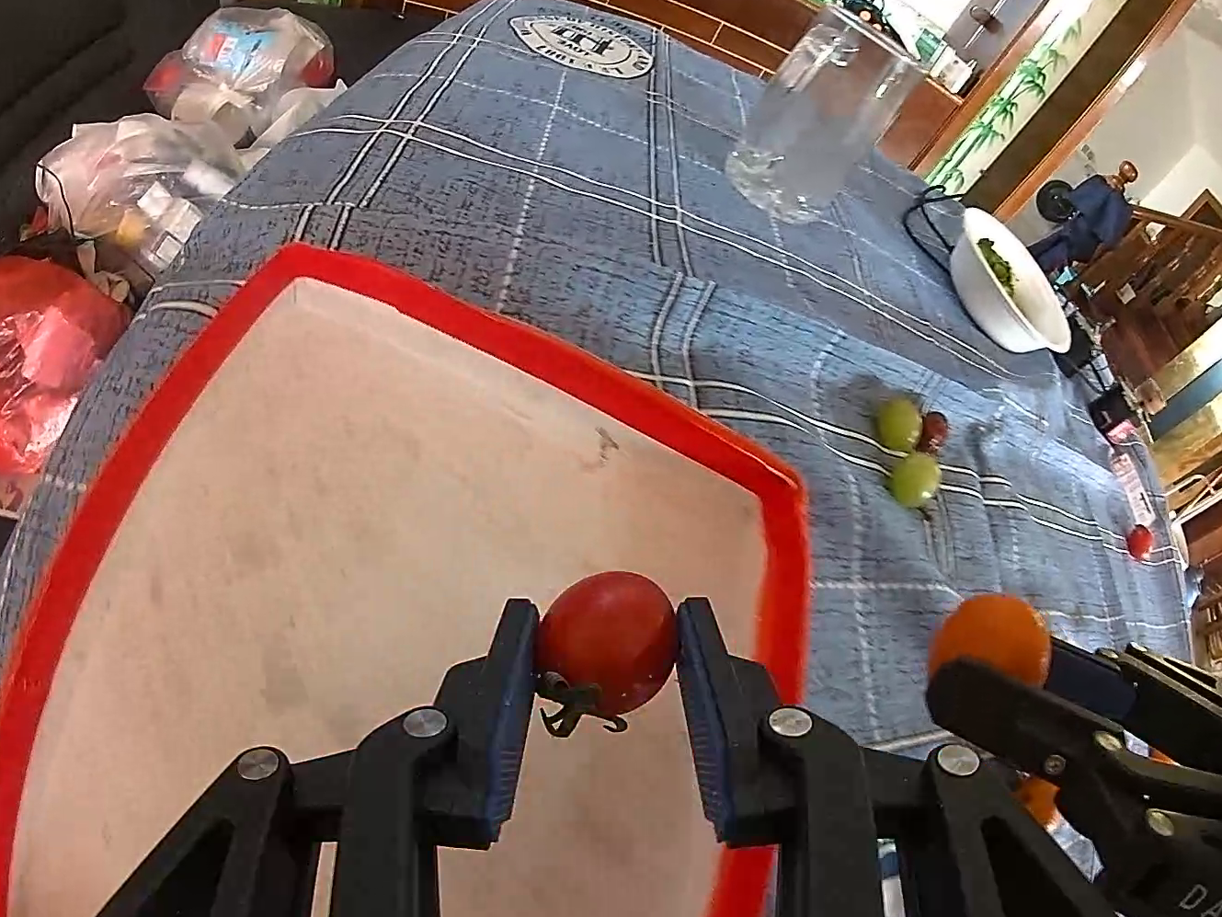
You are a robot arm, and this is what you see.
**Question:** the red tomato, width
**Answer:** about 28 millimetres

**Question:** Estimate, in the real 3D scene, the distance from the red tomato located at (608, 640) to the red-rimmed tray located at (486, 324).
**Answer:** about 111 millimetres

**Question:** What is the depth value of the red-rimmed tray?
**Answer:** about 174 millimetres

